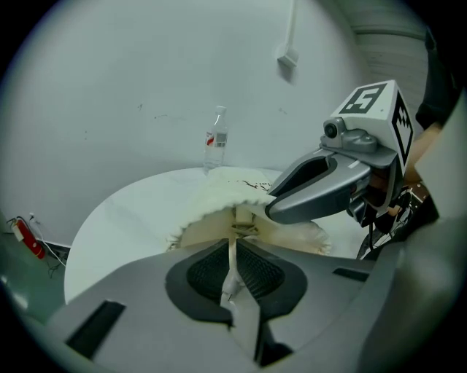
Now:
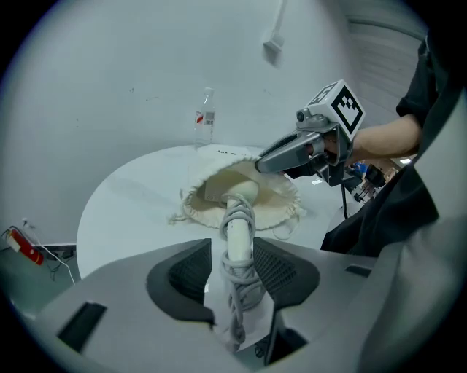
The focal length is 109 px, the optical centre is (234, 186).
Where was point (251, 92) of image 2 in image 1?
[265, 110]
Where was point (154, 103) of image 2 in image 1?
[162, 121]
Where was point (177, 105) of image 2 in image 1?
[187, 125]
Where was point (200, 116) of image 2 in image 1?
[210, 137]
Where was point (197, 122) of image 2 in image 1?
[207, 144]
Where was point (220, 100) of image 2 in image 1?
[232, 120]
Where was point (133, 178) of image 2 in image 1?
[131, 206]
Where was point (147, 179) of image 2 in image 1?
[145, 209]
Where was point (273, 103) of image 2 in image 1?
[288, 121]
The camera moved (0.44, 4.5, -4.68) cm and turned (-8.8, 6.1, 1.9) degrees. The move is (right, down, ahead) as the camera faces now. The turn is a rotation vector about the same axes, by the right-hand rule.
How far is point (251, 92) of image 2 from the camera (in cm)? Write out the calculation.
In image 1: (265, 110)
Lens distortion: too large to triangulate
Estimated depth ≈ 42.7 cm
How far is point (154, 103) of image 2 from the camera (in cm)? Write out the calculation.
In image 1: (162, 121)
Lens distortion: too large to triangulate
Estimated depth ≈ 28.6 cm
